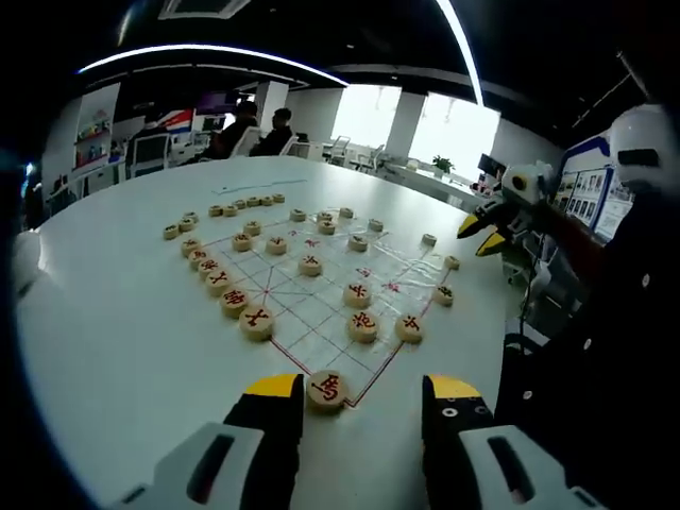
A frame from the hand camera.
1. The surface at (254,226) — depth? Reply in plain English.
About 0.28 m from the camera.
2. whether the surface at (477,146) is farther from the viewer than the surface at (459,188)
yes
3. Work out whether the surface at (210,287) or the surface at (305,115) is the more distant one. Reply in plain English.
The surface at (305,115) is further.
